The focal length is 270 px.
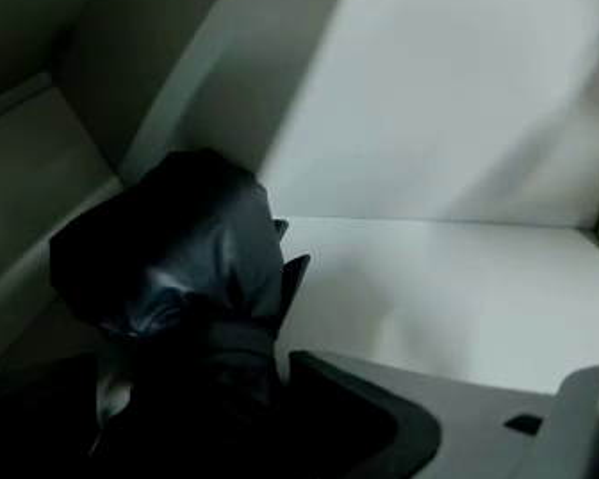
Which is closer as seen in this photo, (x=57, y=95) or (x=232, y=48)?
(x=232, y=48)

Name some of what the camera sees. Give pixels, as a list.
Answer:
- folded black umbrella (191, 282)

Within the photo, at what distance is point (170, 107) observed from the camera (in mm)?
167

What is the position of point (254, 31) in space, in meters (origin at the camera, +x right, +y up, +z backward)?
(-0.015, 0.106, -0.116)

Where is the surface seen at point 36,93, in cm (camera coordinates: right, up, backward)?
(-25.6, 15.8, -16.4)

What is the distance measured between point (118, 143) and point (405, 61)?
0.817ft

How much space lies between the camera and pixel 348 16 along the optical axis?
0.333ft

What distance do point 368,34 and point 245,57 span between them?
6.5 cm

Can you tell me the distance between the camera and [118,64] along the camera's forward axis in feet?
0.491

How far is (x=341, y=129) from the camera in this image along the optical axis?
144mm

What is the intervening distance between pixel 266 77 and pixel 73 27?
180mm

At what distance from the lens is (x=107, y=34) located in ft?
0.431

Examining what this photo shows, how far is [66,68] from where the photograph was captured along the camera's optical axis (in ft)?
0.532

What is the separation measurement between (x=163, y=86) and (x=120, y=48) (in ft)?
0.157

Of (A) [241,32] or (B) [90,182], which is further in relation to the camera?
(B) [90,182]

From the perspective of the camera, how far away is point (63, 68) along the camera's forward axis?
163mm

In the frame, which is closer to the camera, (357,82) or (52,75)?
(357,82)

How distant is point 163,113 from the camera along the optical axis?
17.3cm
